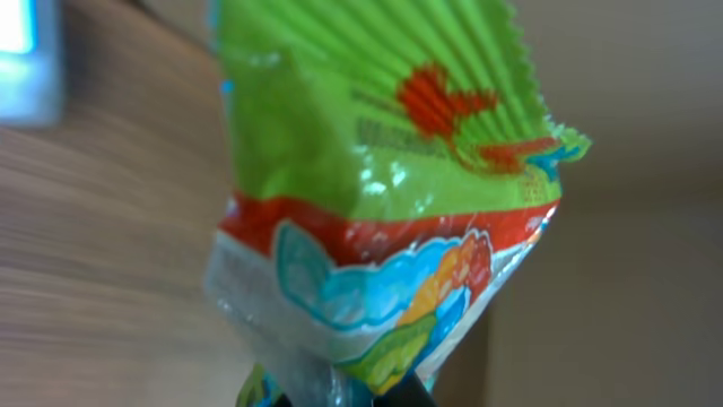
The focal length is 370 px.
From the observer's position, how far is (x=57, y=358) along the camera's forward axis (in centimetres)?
26.6

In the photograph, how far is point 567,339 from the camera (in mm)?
626

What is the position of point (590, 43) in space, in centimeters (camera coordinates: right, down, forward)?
(18.4, -12.5, 28.7)

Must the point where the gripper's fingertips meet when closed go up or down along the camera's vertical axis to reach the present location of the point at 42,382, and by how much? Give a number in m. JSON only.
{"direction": "down", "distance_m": 0.094}

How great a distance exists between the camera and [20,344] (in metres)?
0.253

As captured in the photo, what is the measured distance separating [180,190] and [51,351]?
0.501 ft

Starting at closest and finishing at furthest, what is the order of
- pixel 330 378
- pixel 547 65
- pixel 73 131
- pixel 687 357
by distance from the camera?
pixel 330 378 → pixel 73 131 → pixel 547 65 → pixel 687 357

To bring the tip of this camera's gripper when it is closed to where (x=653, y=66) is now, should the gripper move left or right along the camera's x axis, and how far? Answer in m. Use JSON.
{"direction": "right", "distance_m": 0.244}

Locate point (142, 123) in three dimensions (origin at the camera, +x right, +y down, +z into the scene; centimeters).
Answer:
(-19.2, -7.0, 32.5)

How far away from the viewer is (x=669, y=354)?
538 millimetres

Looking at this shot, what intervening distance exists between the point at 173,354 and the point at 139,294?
0.061 meters

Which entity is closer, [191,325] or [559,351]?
[191,325]

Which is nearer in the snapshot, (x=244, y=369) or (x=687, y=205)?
(x=244, y=369)

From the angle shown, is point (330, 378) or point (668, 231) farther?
point (668, 231)

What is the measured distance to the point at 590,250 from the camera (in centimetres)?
65.0

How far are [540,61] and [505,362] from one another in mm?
571

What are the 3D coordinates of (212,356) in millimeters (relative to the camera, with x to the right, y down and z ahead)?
(-137, 145, 343)

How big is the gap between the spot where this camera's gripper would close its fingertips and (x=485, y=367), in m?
0.698

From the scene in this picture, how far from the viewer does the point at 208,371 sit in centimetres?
33.8

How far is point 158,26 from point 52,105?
12.1cm

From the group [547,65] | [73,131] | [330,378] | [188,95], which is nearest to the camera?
[330,378]

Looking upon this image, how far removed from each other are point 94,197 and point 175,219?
0.214 ft

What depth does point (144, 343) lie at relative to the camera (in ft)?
1.001

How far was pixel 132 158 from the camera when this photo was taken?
316mm

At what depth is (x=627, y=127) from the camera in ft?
1.252

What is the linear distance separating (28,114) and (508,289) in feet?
2.453

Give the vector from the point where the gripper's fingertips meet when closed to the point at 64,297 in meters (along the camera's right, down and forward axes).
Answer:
(-0.220, 0.037, 0.178)
